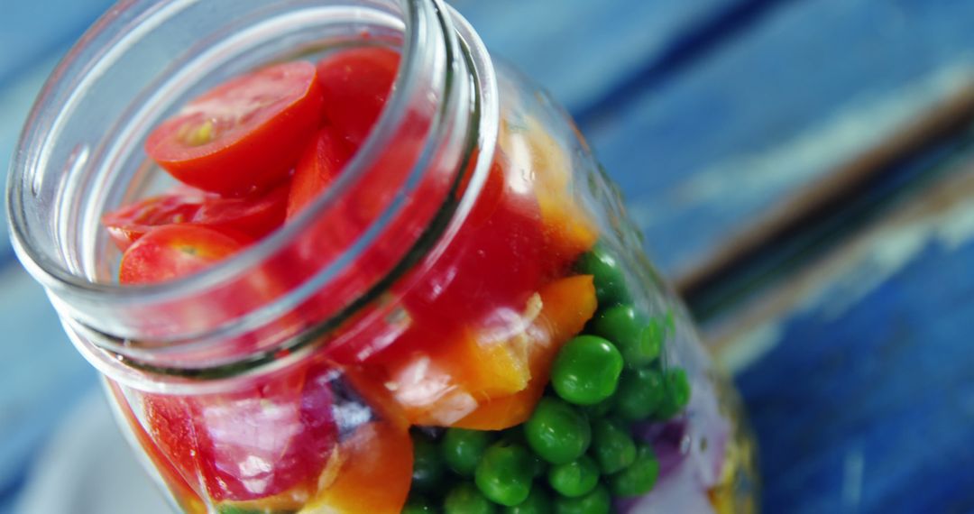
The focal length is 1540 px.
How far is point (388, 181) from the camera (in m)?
0.176
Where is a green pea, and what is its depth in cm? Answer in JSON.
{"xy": [631, 334], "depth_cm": 20.1}
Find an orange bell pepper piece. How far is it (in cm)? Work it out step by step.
Location: (543, 351)
Endpoints: (490, 428), (589, 274)
Size in pixels = √((589 - 490)² + (428 - 274)²) = 183 px
Physical size ≈ 2.3 cm
Distance from the camera = focal length · physical size / size in pixels = 1540 · 2.3 / 183 = 19.4 cm
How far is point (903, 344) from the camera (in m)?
0.267
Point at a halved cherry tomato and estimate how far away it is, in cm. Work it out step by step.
Location: (250, 437)
Endpoints: (154, 439), (335, 437)
Size in pixels = √((335 - 154)² + (439 - 437)²) = 181 px
Physical size ≈ 2.3 cm
Distance from the camera = focal length · physical size / size in pixels = 1540 · 2.3 / 181 = 19.6 cm
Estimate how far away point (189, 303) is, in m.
0.174
